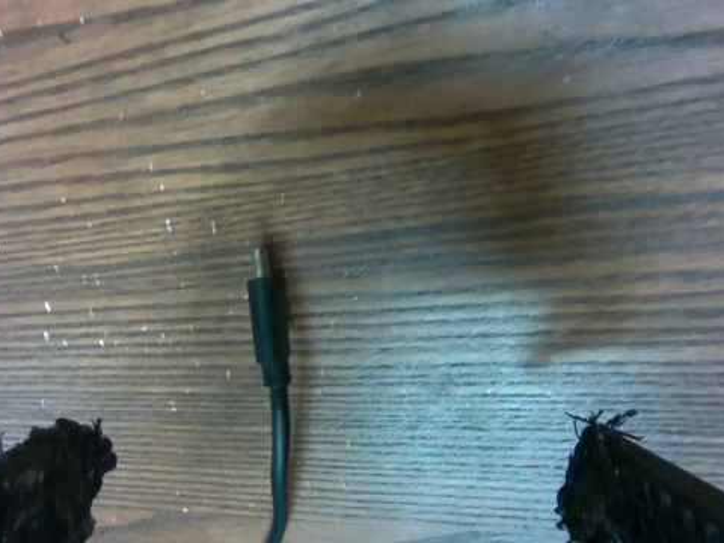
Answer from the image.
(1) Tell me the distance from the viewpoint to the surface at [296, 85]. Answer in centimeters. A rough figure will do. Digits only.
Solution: 11
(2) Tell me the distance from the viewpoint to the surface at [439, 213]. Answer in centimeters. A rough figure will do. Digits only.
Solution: 11
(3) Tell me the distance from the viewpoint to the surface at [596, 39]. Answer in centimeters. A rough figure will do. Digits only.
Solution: 9
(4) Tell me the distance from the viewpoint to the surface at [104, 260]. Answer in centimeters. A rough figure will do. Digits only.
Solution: 13
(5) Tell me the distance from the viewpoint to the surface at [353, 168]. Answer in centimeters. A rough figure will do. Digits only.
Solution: 11
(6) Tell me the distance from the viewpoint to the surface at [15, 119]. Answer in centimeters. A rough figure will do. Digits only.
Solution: 12
